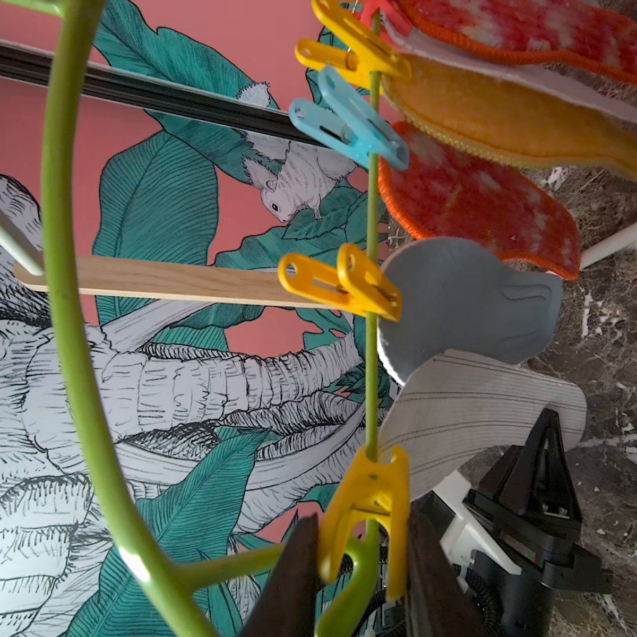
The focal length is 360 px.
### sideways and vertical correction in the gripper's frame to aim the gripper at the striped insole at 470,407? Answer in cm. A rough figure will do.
right: 7 cm, down: 5 cm

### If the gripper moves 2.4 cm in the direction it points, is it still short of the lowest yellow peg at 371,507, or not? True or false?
false

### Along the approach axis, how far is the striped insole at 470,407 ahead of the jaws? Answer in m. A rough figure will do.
roughly 0.11 m

